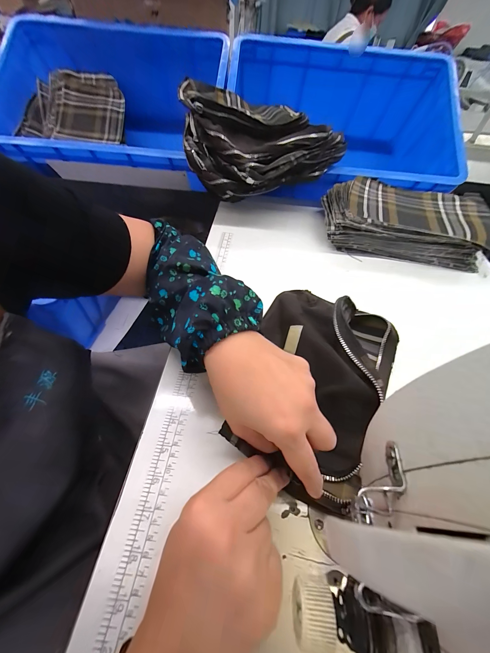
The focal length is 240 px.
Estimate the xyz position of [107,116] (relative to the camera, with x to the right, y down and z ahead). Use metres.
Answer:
(-0.344, -0.524, 0.588)

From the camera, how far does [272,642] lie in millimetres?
162

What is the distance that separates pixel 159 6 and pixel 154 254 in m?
0.801

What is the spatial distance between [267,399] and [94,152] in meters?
0.623

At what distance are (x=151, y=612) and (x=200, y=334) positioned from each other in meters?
0.173

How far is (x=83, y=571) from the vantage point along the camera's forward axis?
296mm

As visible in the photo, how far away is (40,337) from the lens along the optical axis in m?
0.230

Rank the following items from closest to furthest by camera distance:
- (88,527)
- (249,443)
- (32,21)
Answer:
1. (249,443)
2. (88,527)
3. (32,21)

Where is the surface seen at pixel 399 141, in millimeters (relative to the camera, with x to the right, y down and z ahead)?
(460, -549, 701)

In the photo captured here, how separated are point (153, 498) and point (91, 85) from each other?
0.900 metres

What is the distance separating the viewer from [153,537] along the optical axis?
7.58 inches

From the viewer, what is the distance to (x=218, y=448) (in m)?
0.231

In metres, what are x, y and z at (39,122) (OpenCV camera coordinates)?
(-0.505, -0.501, 0.578)

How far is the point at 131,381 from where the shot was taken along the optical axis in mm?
424

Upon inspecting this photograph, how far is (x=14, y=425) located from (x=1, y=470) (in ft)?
0.121

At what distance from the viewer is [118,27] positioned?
22.77 inches

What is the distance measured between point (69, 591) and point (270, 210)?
0.683 metres

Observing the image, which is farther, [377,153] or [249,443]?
[377,153]

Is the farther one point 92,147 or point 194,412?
point 92,147

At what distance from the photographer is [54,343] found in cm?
24.5

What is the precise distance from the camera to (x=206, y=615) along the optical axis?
0.128 meters

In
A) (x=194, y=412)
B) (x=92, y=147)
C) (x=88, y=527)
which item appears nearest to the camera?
(x=194, y=412)

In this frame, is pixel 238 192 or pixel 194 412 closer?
pixel 194 412
